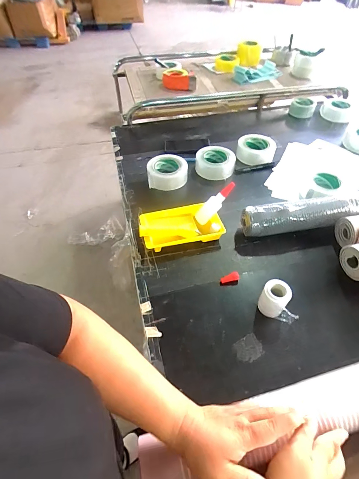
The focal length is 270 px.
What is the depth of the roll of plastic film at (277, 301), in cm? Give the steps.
Opposite edges: (279, 279), (279, 320)
Real size ~ 8.5 cm
Size in the image = 320 - 279 = 41 px
Depth = focal length * real size / size in the image = 270 * 8.5 / 41 = 56.0 cm
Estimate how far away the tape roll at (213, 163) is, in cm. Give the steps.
Opposite edges: (195, 162), (235, 162)
Real size ~ 13.5 cm
Size in the image = 235 - 195 = 40 px
Depth = focal length * real size / size in the image = 270 * 13.5 / 40 = 91.1 cm
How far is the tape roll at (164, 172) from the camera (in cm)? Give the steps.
Opposite edges: (146, 172), (187, 172)
Real size ~ 13.0 cm
Size in the image = 187 - 146 = 41 px
Depth = focal length * real size / size in the image = 270 * 13.0 / 41 = 85.6 cm
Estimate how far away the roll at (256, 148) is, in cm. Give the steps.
Opposite edges: (236, 149), (276, 149)
Real size ~ 14.0 cm
Size in the image = 276 - 236 = 40 px
Depth = focal length * real size / size in the image = 270 * 14.0 / 40 = 94.5 cm
